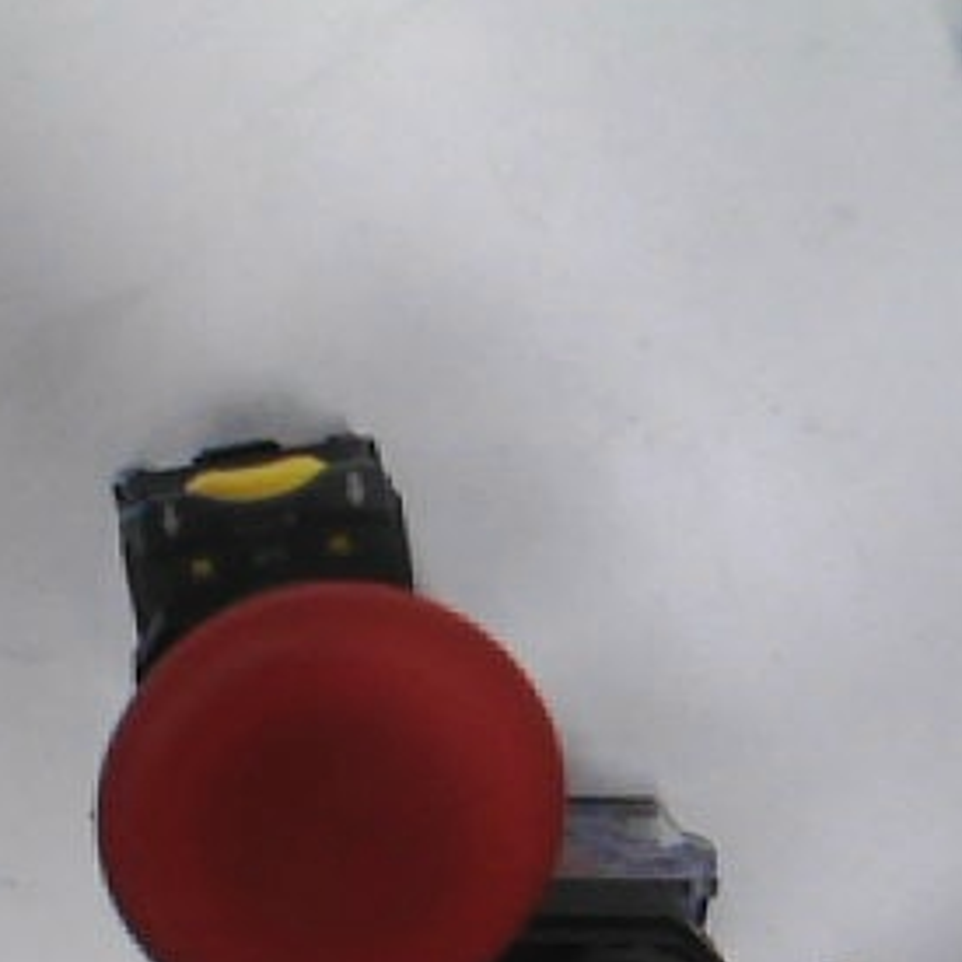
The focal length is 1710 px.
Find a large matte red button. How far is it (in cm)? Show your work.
Pixel: (330, 774)
Opposite edges: (99, 806), (561, 806)
Size in the image = 561 − 99 = 462 px
Actual size ≈ 3.8 cm
Depth = focal length × actual size ÷ size in the image = 1710 × 3.8 ÷ 462 = 14.1 cm
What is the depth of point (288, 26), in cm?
18.7
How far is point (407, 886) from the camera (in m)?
0.140
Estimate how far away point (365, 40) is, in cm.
18.8
